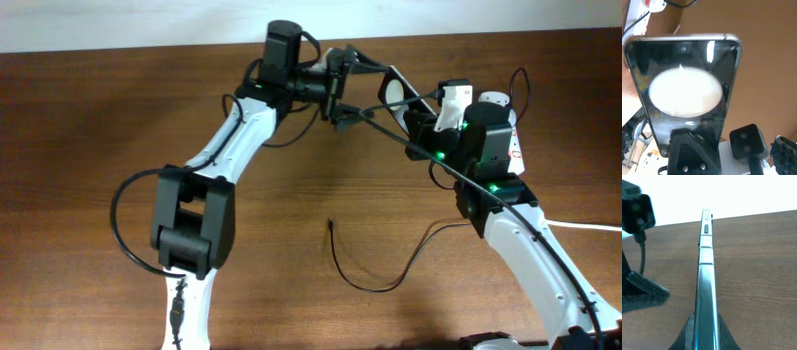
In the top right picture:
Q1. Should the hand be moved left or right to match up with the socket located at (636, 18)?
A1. Looks like left.

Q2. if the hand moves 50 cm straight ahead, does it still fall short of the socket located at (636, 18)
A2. No.

